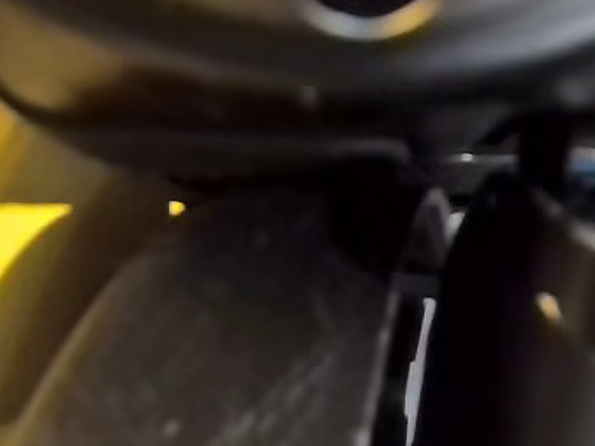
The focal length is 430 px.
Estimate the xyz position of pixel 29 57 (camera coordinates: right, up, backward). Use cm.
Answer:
(-3.0, 1.8, -5.4)

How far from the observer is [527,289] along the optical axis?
4.6 centimetres

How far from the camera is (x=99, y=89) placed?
0.055 m

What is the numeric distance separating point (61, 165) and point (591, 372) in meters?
0.090

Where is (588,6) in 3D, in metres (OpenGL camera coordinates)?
(0.027, 0.020, -0.041)

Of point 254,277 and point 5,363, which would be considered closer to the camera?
point 254,277

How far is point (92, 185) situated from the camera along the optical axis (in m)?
0.083

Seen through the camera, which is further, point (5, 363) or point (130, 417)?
point (5, 363)

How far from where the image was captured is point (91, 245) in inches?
3.21

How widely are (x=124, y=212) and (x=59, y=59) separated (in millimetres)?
31

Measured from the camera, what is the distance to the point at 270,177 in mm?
62

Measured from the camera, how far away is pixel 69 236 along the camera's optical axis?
0.083 metres

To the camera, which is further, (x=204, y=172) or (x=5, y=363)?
(x=5, y=363)

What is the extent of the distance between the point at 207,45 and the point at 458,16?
2.5 cm

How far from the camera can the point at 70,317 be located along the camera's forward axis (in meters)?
0.083

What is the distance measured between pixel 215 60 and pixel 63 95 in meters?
0.022

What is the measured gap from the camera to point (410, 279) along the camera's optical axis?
55 mm

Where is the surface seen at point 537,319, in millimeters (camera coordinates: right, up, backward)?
(26, -10, -45)

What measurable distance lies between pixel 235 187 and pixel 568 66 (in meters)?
0.042

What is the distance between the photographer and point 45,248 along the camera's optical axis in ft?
0.278
